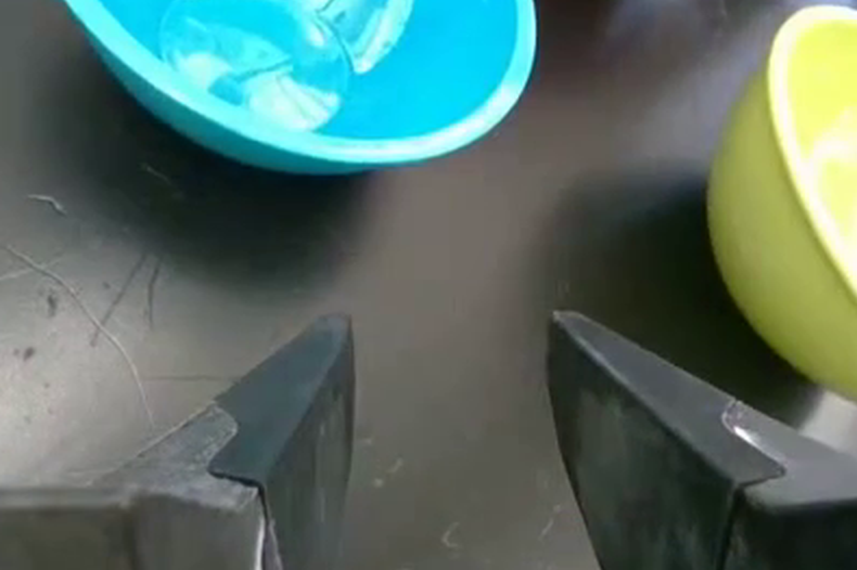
Prompt: You're trying to reach the blue bowl at column 272, row 5. Move left or right?
Response: left

Prompt: What is the depth gap between the gripper fingertips and the blue bowl at column 272, row 5, along the approach direction only in m?
Response: 0.182

Prompt: which way in the cam pic up or down so the jaws face the blue bowl at column 272, row 5
Response: up

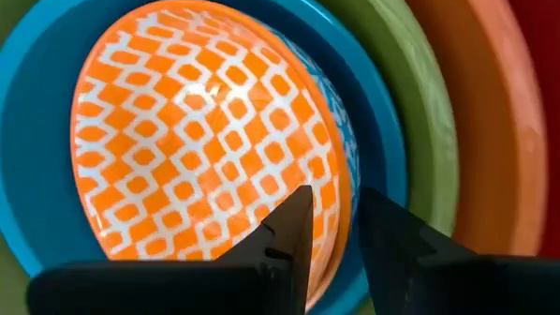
Prompt: You're trying to reach the blue bowl at column 56, row 34. Move left or right?
Response: left

Prompt: What is the depth gap between the gripper fingertips and the blue bowl at column 56, row 34, along the approach direction only in m?
Response: 0.041

Prompt: which way in the cam pic up or down so the jaws face the blue bowl at column 56, row 34
Response: up

